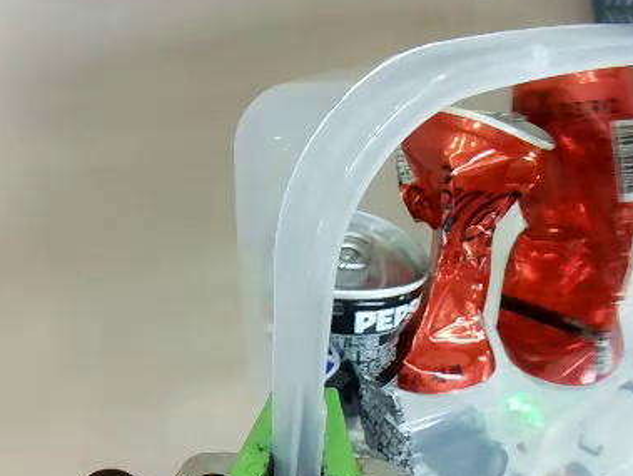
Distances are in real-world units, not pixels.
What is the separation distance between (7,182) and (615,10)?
512 mm

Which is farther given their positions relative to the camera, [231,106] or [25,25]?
[231,106]

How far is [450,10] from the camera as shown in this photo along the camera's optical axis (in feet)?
1.44

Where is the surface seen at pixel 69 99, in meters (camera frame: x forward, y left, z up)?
(0.326, 0.142, 0.083)

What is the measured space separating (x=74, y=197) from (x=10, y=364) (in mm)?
117

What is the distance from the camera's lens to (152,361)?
0.40 metres

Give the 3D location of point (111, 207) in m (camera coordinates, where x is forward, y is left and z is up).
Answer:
(0.355, 0.125, 0.019)

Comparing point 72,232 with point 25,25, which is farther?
point 72,232

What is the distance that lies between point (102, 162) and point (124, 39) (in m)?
0.07

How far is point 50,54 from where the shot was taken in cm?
31.4

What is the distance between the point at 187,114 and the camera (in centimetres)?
36.4

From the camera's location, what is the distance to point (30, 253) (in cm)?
33.8

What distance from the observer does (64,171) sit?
335 mm

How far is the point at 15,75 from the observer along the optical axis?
0.31 metres

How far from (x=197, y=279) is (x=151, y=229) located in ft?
0.16

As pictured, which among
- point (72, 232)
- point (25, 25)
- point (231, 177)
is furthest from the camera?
point (231, 177)

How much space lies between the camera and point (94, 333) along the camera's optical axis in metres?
0.37

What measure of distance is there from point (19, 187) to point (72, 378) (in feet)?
0.43

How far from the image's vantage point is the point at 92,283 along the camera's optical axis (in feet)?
1.18

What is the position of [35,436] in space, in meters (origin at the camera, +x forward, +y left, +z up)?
(0.366, 0.190, -0.134)

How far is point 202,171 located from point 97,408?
0.18 metres

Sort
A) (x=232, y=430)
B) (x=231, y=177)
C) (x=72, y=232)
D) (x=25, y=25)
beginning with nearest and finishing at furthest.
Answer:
(x=25, y=25)
(x=72, y=232)
(x=231, y=177)
(x=232, y=430)
